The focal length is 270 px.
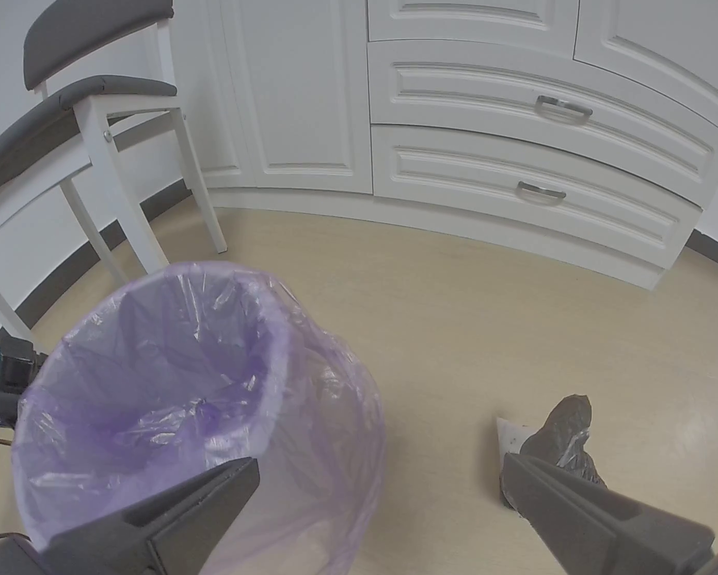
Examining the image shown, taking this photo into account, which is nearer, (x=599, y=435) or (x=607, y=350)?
(x=599, y=435)

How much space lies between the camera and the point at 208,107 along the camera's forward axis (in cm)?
69.8

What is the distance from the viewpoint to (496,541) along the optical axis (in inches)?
7.59

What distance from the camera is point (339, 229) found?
2.472 ft

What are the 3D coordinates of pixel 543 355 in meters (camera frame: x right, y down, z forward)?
(0.311, 0.106, 0.381)

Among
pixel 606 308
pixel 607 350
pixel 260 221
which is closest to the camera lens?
pixel 607 350

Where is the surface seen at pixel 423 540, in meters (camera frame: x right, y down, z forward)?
(0.068, 0.274, 0.208)

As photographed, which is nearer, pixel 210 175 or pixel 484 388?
pixel 484 388

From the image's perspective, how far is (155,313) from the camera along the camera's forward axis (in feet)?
0.69

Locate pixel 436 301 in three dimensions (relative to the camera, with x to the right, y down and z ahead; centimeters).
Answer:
(14.9, 2.5, 49.9)

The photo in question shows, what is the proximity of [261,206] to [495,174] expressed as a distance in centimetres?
73.5

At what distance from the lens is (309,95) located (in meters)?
0.59

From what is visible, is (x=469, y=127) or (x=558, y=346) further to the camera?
(x=469, y=127)

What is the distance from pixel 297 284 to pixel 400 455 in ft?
1.31

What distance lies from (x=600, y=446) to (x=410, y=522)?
292 mm

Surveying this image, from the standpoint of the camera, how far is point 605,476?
0.22m

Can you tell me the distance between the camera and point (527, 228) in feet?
1.90

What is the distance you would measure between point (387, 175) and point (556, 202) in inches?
15.82

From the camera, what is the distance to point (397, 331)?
448 mm

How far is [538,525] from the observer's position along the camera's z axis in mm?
51

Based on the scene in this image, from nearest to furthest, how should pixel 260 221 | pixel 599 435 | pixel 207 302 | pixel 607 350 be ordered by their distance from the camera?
pixel 207 302 → pixel 599 435 → pixel 607 350 → pixel 260 221

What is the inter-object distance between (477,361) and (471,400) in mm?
72
